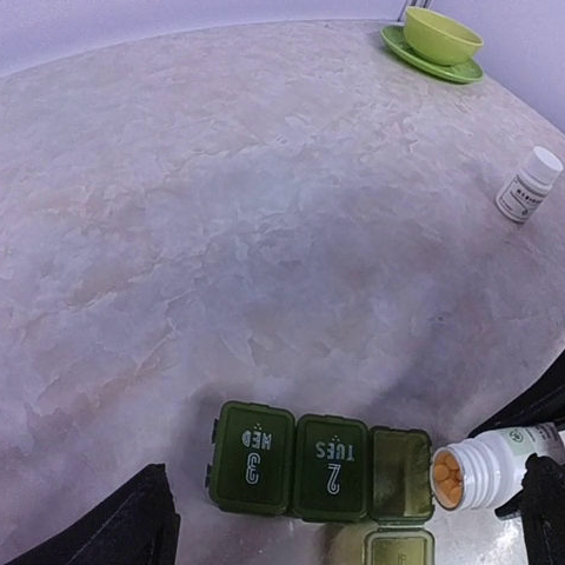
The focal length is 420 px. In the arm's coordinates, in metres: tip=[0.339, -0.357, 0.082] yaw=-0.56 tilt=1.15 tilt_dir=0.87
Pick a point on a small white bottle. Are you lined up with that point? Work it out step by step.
Small white bottle: pixel (520, 197)
Spot straight below the gripper: (307, 511)
Error right in the picture ≈ 0.160 m
Error up in the picture ≈ 0.221 m
Picture right, in the arm's axes = (cos(yaw), sin(yaw)) = (cos(-0.56), sin(-0.56)) = (0.847, -0.531)
Picture up, in the arm's axes = (-sin(yaw), cos(yaw)) = (0.531, 0.847)
Move = error right × picture right + error up × picture up = 0.160 × (0.847, -0.531) + 0.221 × (0.531, 0.847) = (0.253, 0.102) m
Goal = tip + move = (0.339, -0.357) + (0.253, 0.102) = (0.592, -0.255) m
Length of the move = √(0.253² + 0.102²) = 0.273 m
Lined up (within 0.02 m)? 0.273 ≥ 0.02, so no
